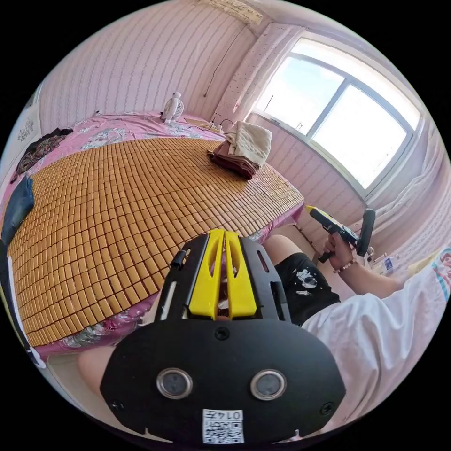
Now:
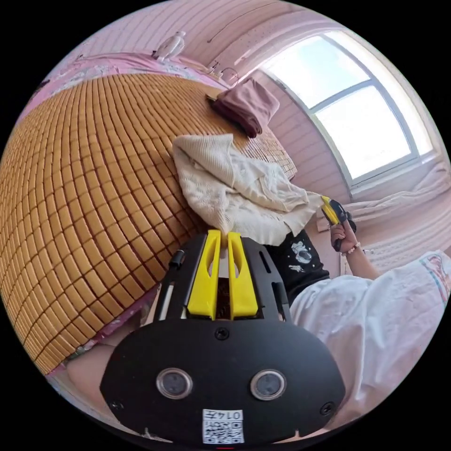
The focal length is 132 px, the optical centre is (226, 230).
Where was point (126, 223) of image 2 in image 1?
[144, 249]
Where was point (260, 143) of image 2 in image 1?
[260, 181]
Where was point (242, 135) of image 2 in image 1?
[240, 179]
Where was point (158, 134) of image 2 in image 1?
[168, 190]
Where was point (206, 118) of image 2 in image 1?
[206, 171]
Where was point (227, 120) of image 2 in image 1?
[225, 169]
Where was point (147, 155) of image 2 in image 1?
[160, 206]
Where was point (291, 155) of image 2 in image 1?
[298, 186]
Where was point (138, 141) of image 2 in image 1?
[154, 196]
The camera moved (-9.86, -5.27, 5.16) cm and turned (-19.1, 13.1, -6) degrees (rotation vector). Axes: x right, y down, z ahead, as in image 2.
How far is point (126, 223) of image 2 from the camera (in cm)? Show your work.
In image 1: (144, 249)
Lens distortion: too large to triangulate
Depth ≈ 17.4 cm
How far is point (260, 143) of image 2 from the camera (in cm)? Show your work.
In image 1: (260, 181)
Lens distortion: too large to triangulate
Depth ≈ 59.3 cm
